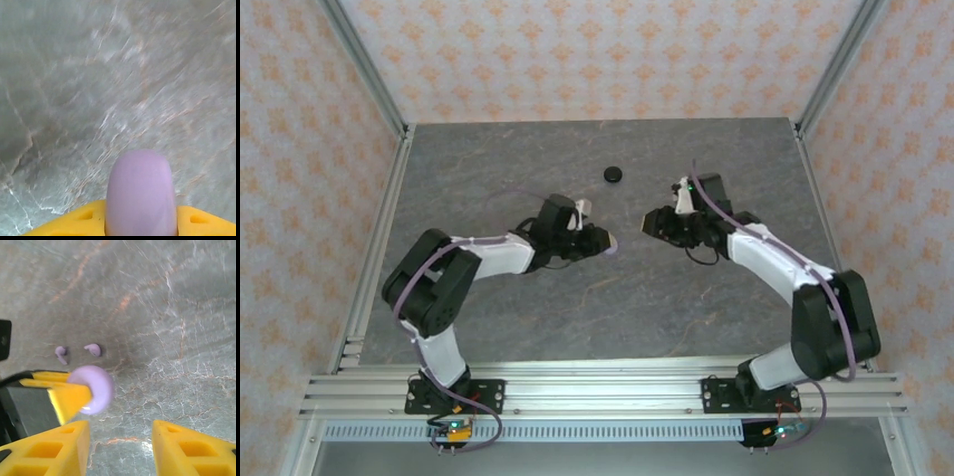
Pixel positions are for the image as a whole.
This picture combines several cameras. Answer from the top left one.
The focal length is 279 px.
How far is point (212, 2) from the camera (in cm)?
24.2
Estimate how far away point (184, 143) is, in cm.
20.9
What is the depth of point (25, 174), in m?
0.122
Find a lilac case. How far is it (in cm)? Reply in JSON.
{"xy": [140, 207], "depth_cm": 7.0}
